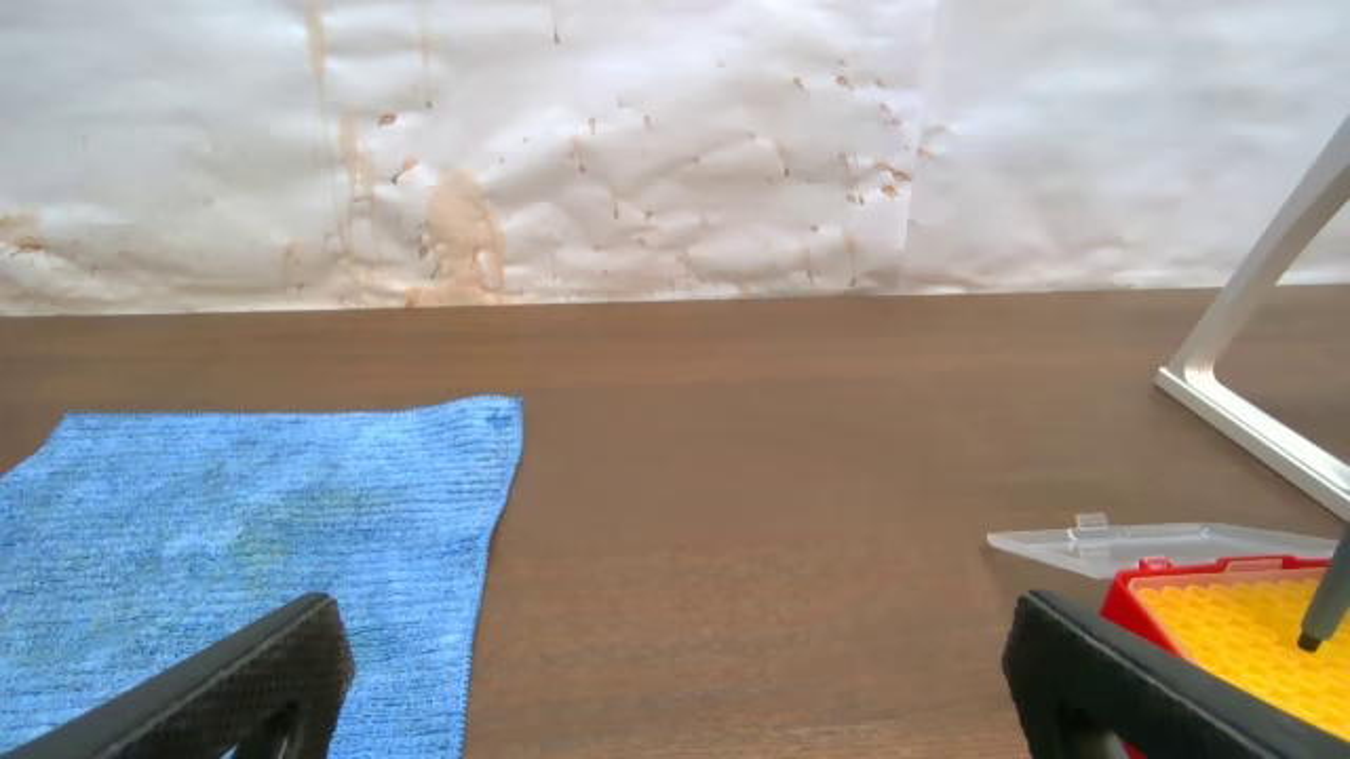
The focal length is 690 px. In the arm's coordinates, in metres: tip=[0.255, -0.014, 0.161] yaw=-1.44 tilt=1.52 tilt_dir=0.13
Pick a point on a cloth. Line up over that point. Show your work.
Cloth: pixel (233, 551)
Going straight down, the gripper lands: below the picture
Error right in the picture ≈ -0.224 m
Error up in the picture ≈ 0.176 m
Picture right, in the arm's axes = (cos(yaw), sin(yaw)) = (cos(-1.44), sin(-1.44)) = (0.130, -0.991)
Picture up, in the arm's axes = (-sin(yaw), cos(yaw)) = (0.991, 0.130)
Move = error right × picture right + error up × picture up = -0.224 × (0.130, -0.991) + 0.176 × (0.991, 0.130) = (0.145, 0.245) m
Goal = tip + move = (0.255, -0.014) + (0.145, 0.245) = (0.400, 0.231) m
Length of the move = √(0.145² + 0.245²) = 0.285 m
Lined up before the move (within 0.02 m)? 0.285 ≥ 0.02, so no
